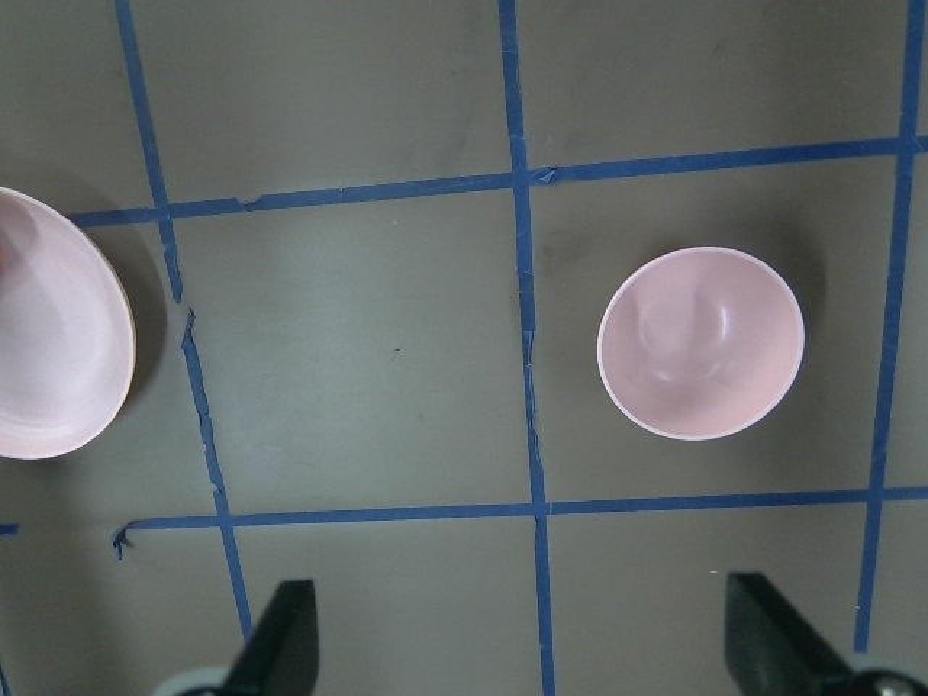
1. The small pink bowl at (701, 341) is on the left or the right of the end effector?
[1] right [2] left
1
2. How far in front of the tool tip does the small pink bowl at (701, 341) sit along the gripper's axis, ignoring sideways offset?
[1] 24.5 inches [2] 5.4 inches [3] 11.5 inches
3
